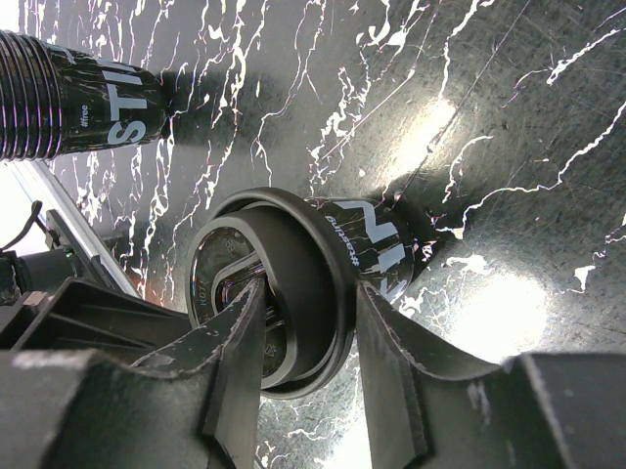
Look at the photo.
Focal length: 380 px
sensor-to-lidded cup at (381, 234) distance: 18.3 cm
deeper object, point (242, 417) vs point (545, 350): Point (545, 350)
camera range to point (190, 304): 17.3 cm
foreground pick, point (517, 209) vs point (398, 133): Point (517, 209)
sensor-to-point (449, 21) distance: 18.4 cm
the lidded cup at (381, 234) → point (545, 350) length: 9.9 cm
